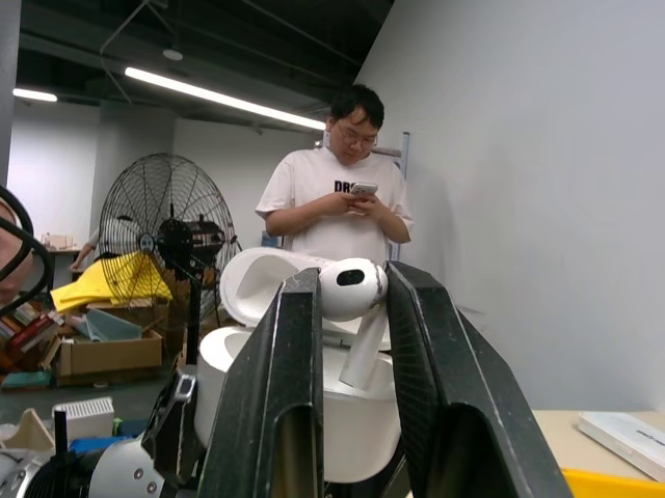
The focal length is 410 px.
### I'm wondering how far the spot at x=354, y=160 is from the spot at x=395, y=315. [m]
1.31 m.

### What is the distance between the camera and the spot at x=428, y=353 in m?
0.07 m.

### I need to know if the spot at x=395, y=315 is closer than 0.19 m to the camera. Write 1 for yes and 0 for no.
1

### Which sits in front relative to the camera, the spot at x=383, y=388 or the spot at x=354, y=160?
The spot at x=383, y=388.

